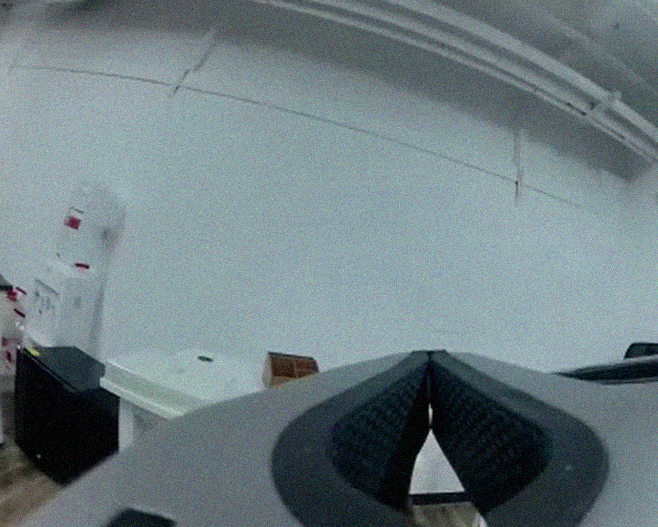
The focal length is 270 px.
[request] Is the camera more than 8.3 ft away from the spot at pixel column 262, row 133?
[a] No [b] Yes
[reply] a
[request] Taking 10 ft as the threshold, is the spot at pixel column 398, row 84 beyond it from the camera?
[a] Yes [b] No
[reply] b
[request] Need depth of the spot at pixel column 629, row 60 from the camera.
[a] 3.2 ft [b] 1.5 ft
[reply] a
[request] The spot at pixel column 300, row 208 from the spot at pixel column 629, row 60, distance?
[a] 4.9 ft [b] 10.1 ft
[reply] b
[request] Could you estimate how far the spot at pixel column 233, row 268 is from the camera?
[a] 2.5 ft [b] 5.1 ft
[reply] b
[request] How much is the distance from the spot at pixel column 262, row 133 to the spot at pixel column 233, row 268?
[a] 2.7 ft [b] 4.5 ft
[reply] a
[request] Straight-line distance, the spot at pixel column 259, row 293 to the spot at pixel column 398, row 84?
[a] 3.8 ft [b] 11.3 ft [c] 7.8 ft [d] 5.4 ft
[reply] d
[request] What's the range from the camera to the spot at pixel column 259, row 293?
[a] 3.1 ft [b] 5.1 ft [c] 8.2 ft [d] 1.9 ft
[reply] b
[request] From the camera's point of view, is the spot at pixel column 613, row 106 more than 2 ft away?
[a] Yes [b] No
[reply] a
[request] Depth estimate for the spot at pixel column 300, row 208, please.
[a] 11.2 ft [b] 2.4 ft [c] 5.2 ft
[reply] c
